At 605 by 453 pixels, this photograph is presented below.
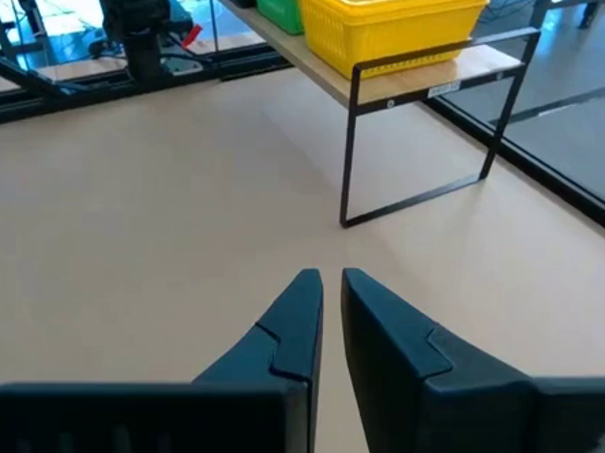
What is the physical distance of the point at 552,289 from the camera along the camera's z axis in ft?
1.377

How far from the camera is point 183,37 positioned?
0.725m

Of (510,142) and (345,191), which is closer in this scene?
(345,191)

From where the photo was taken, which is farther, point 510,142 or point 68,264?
point 510,142

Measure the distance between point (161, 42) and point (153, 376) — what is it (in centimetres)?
55.3

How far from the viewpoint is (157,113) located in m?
0.670

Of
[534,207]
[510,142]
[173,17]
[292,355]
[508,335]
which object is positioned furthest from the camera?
[173,17]

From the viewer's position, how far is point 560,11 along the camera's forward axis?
354.9cm

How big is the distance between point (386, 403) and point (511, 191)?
0.514 metres

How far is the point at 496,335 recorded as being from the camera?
1.259 ft

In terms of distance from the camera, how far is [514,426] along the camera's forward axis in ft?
0.134

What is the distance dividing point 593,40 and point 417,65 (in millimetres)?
3669

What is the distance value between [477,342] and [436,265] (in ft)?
0.286

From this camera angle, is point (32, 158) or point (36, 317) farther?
point (32, 158)

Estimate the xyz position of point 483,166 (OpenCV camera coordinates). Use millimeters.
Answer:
(221, -73, 540)

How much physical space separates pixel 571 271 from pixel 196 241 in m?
0.380

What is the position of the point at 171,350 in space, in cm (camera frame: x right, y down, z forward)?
(-11.0, 10.4, 37.2)

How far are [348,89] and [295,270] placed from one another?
17.8cm

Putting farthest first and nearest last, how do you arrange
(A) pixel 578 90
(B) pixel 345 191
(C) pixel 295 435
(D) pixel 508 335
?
1. (A) pixel 578 90
2. (B) pixel 345 191
3. (D) pixel 508 335
4. (C) pixel 295 435

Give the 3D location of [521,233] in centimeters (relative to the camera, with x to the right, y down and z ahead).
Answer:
(23.5, 0.7, 47.4)

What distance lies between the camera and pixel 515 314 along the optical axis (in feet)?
1.309

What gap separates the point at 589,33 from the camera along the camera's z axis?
10.913 ft

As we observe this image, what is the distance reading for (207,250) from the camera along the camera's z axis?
45.8 cm
